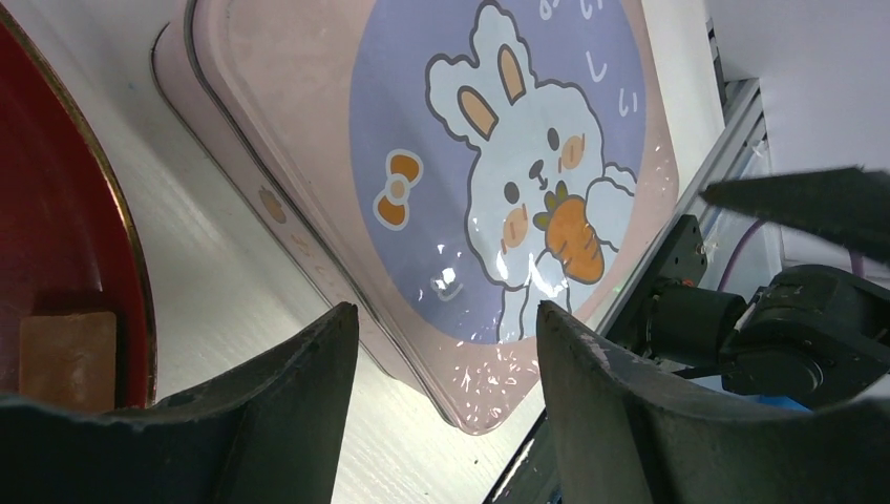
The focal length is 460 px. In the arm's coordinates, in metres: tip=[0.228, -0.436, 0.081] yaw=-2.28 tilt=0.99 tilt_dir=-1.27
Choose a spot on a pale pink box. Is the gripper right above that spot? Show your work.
Pale pink box: pixel (433, 135)
Going straight down, the gripper lands at: (422, 303)
Offset right in the picture: about 0.003 m
Offset up in the picture: about 0.058 m
Picture right, in the arm's axes = (cos(yaw), sin(yaw)) = (cos(-2.28), sin(-2.28)) = (-0.651, -0.759)
Picture up, in the arm's axes = (-sin(yaw), cos(yaw)) = (0.759, -0.651)
Move = offset right * picture right + offset up * picture up = 0.003 * (-0.651, -0.759) + 0.058 * (0.759, -0.651) = (0.042, -0.040) m
Goal = tip + move = (0.228, -0.436) + (0.042, -0.040) = (0.270, -0.476) m
Length of the move = sqrt(0.042^2 + (-0.040)^2) = 0.058 m
Lined up (within 0.02 m)? 0.058 >= 0.02, so no
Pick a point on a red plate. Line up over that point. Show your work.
Red plate: pixel (72, 265)
Going straight down, the gripper lands at: (422, 303)
Offset right in the picture: about -0.095 m
Offset up in the picture: about 0.017 m
Picture right, in the arm's axes = (cos(yaw), sin(yaw)) = (cos(-2.28), sin(-2.28)) = (-0.651, -0.759)
Picture up, in the arm's axes = (-sin(yaw), cos(yaw)) = (0.759, -0.651)
Move = offset right * picture right + offset up * picture up = -0.095 * (-0.651, -0.759) + 0.017 * (0.759, -0.651) = (0.075, 0.061) m
Goal = tip + move = (0.228, -0.436) + (0.075, 0.061) = (0.303, -0.375) m
Length of the move = sqrt(0.075^2 + 0.061^2) = 0.097 m
Already lined up (within 0.02 m)? 0.097 >= 0.02, so no
